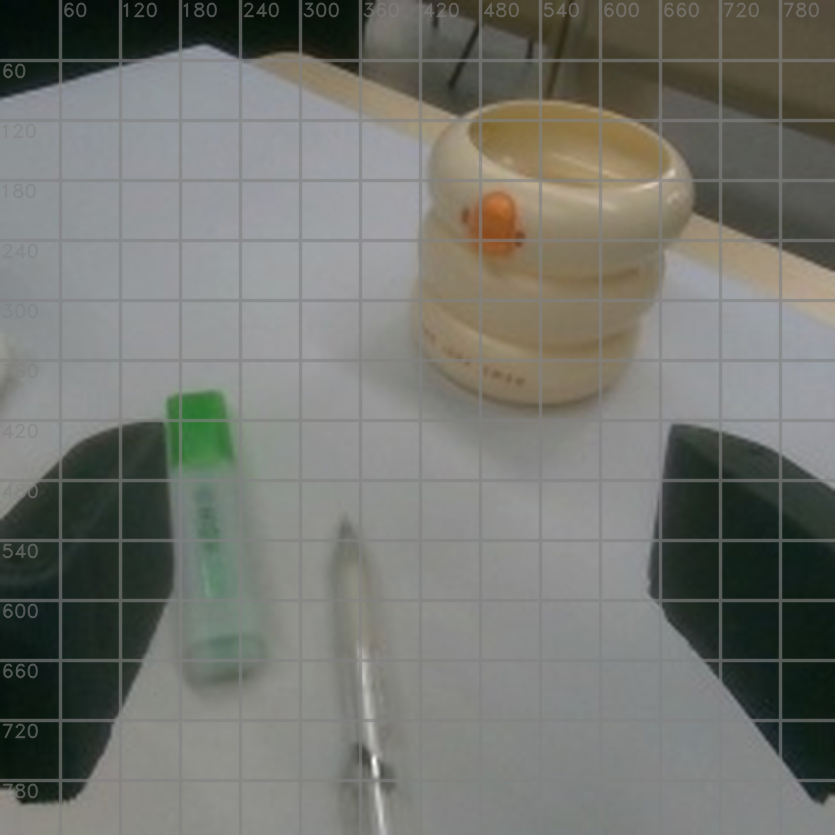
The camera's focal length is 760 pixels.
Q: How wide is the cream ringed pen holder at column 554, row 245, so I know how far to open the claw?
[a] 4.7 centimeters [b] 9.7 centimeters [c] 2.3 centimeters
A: b
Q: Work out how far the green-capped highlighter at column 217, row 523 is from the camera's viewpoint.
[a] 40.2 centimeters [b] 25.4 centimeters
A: b
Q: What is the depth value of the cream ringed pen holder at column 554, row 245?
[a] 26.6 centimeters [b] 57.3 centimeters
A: a
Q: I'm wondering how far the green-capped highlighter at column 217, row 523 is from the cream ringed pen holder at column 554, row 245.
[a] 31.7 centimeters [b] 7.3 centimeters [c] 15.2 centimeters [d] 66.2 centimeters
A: c
